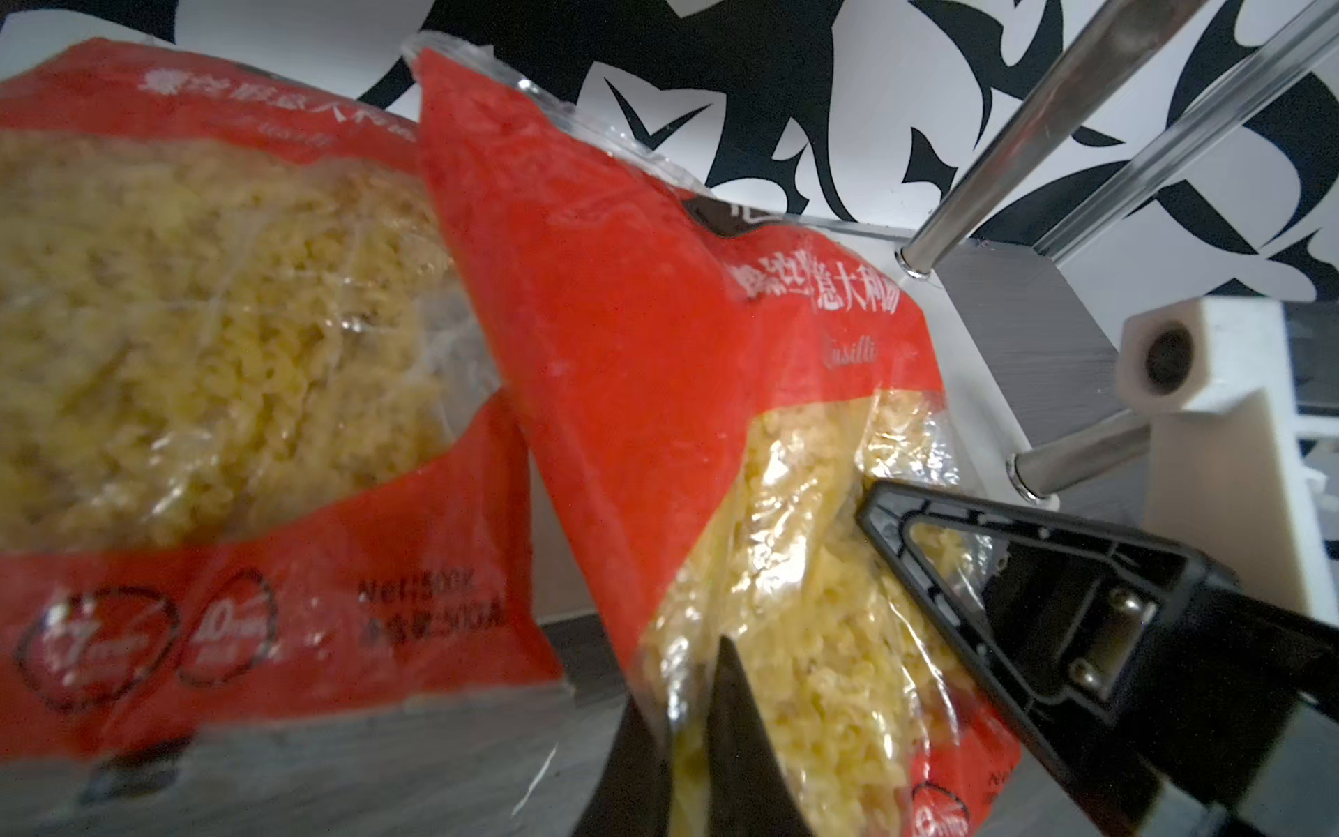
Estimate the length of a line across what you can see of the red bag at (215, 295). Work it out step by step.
Actual size ≈ 17.7 cm
Edge pixels: (177, 51), (281, 718)
Size in the image = √((281 − 177)² + (718 − 51)²) = 675 px
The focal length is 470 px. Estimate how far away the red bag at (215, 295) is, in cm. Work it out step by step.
Distance = focal length × actual size ÷ size in the image = 470 × 17.7 ÷ 675 = 12.3 cm
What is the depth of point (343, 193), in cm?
13.7
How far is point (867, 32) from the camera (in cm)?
36.3
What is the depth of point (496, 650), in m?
0.12
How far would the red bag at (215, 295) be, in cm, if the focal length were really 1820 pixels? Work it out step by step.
Distance = focal length × actual size ÷ size in the image = 1820 × 17.7 ÷ 675 = 47.7 cm
